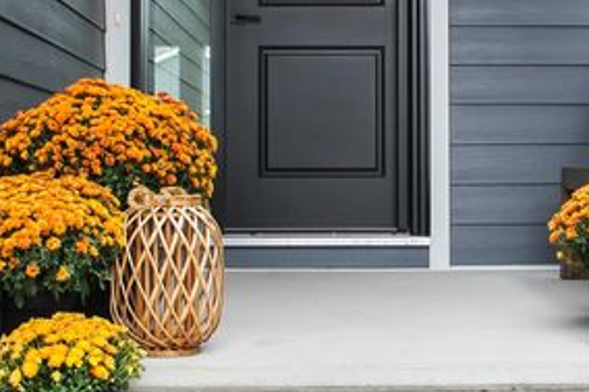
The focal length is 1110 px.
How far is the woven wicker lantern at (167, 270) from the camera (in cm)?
252.0
